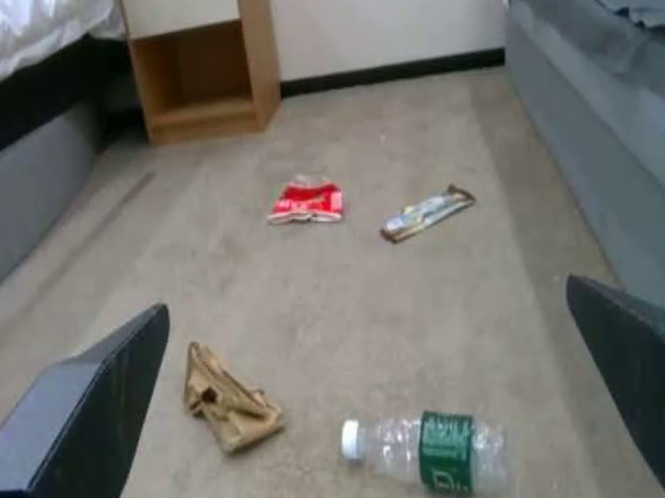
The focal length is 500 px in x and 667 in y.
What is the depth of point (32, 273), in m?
1.114
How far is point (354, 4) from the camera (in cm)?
177.3
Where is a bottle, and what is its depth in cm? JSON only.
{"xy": [450, 452], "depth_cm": 50.7}
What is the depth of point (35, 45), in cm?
120.0
